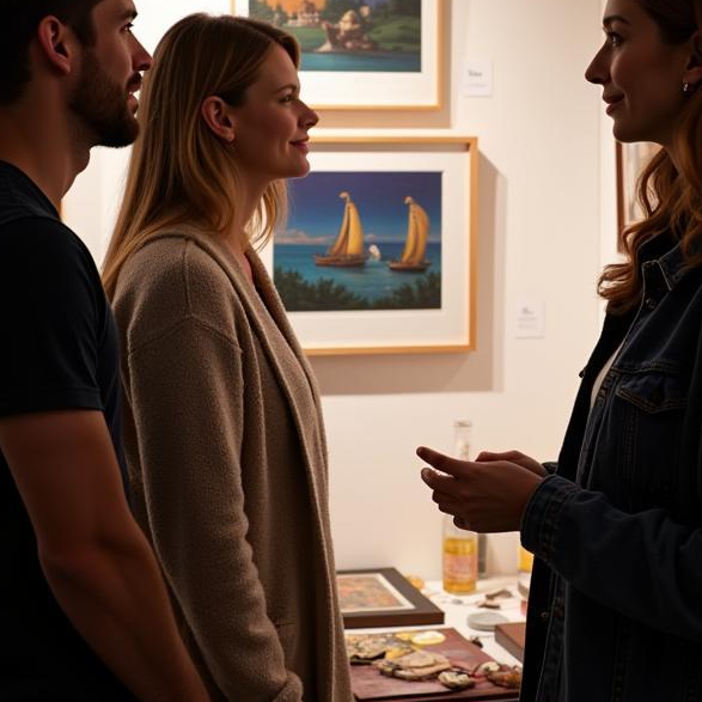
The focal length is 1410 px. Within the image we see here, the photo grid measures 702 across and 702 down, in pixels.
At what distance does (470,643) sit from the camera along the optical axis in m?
2.83

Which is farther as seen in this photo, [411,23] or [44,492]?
[411,23]

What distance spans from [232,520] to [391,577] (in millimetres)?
1642

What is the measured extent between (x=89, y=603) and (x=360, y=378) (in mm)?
2069

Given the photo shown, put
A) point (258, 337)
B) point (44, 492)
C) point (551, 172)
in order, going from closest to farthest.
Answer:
point (44, 492)
point (258, 337)
point (551, 172)

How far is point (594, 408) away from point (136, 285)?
0.59 m

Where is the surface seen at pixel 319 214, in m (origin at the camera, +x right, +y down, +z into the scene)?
(-0.07, -0.32, 3.27)

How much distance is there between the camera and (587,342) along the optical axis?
11.3 feet

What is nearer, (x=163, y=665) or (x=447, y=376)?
(x=163, y=665)

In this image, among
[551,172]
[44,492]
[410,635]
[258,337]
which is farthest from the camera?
[551,172]

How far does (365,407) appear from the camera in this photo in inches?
132

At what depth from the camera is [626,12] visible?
4.93 ft

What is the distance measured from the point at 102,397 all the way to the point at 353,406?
202 centimetres

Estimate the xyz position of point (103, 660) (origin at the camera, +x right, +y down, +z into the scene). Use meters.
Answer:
(-0.23, 0.29, 1.34)

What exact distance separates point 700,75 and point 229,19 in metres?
0.74

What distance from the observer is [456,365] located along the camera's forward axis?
11.1 ft

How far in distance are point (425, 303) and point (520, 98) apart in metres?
0.55

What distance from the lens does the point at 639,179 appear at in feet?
5.61

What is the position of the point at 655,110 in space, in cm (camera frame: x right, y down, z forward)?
(33, -26, 149)

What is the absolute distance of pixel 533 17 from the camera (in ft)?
11.0

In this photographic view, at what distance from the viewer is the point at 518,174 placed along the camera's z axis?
337 cm

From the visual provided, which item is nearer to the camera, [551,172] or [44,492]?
[44,492]

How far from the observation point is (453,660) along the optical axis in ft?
8.90
